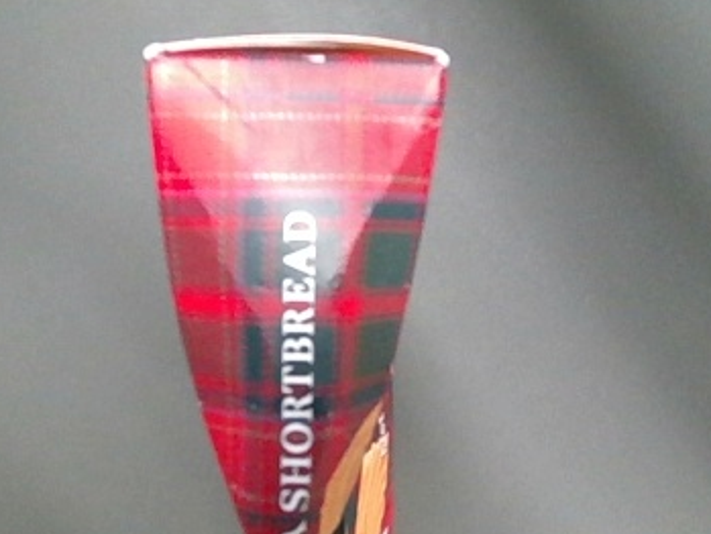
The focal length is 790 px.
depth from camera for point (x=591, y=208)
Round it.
Somewhere near 49 centimetres.
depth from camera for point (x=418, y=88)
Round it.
Somewhere near 10 centimetres.
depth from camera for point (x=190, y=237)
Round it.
Somewhere near 11 centimetres.
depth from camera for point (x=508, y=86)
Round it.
Somewhere near 48 centimetres.
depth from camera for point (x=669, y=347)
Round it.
Somewhere near 50 centimetres.
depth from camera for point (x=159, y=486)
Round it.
Somewhere near 51 centimetres.
